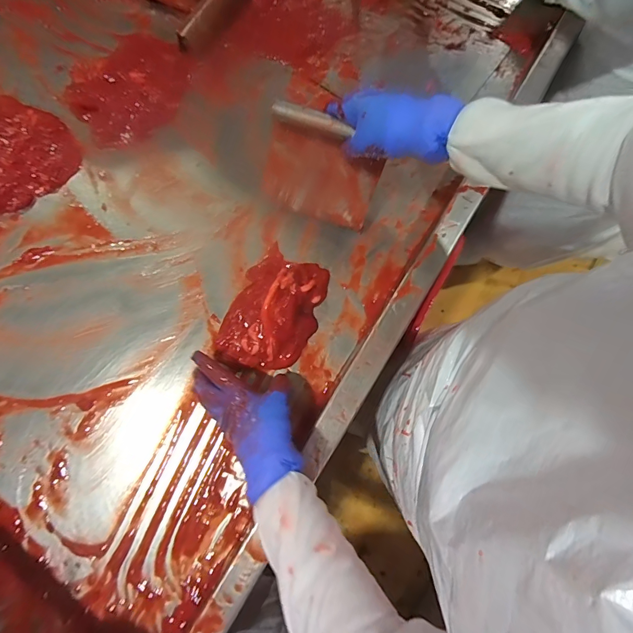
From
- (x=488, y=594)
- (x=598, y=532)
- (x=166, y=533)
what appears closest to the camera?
(x=598, y=532)

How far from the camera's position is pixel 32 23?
25.63 inches

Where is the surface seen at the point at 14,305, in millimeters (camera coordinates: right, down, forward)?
(-443, -16, 562)

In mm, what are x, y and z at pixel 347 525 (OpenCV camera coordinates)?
(100, 673, 1236)

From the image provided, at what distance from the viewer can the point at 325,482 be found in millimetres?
1269

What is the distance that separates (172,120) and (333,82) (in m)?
0.277

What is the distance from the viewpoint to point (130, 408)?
0.530 m

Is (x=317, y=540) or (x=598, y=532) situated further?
(x=317, y=540)

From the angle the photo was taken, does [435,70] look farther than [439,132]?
Yes

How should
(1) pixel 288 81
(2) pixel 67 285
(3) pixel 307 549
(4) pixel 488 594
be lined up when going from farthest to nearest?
(1) pixel 288 81 > (2) pixel 67 285 > (3) pixel 307 549 > (4) pixel 488 594

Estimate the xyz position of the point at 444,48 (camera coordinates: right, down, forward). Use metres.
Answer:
(0.220, -0.461, 0.660)

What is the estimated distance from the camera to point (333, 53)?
0.669 metres

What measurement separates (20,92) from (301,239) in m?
0.529

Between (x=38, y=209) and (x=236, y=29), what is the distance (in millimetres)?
437

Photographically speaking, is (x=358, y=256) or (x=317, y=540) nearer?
(x=317, y=540)

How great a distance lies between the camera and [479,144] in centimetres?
36.3

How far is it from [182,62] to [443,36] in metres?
0.442

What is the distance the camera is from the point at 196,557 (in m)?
0.492

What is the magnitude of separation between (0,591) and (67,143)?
2.033 ft

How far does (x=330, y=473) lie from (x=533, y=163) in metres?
1.118

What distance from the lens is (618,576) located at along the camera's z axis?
0.100 m

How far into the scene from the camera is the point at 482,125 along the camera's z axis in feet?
1.174

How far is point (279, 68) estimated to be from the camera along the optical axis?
65.2cm
